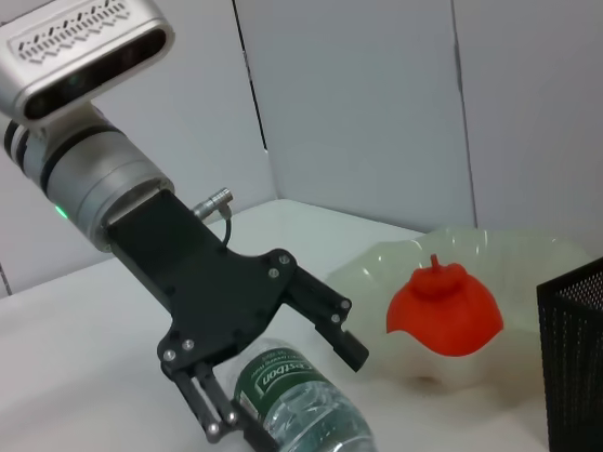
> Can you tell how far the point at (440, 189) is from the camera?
About 73.9 cm from the camera.
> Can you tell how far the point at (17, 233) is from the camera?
About 84.4 cm from the camera.
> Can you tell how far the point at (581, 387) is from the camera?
About 35.1 cm from the camera.
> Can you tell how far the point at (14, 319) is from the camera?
About 76.4 cm from the camera.
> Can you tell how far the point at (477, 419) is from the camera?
About 43.7 cm from the camera.
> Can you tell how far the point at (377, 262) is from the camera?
About 60.5 cm from the camera.
